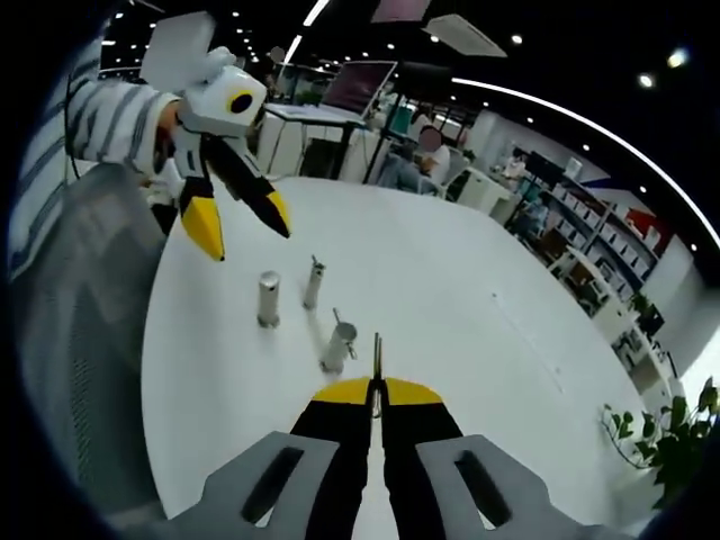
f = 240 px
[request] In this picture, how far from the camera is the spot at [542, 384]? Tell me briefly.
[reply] 11.8 inches.
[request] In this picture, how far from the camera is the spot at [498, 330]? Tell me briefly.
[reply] 14.7 inches.
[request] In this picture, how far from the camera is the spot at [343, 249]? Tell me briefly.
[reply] 15.6 inches.
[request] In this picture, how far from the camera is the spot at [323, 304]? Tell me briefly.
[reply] 11.4 inches.
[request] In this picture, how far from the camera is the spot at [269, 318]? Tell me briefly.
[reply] 9.1 inches.
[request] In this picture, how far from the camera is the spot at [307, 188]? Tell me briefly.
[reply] 21.4 inches.
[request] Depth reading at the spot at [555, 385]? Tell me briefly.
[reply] About 12.0 inches.
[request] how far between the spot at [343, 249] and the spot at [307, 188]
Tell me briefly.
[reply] About 9.8 inches, straight-line.
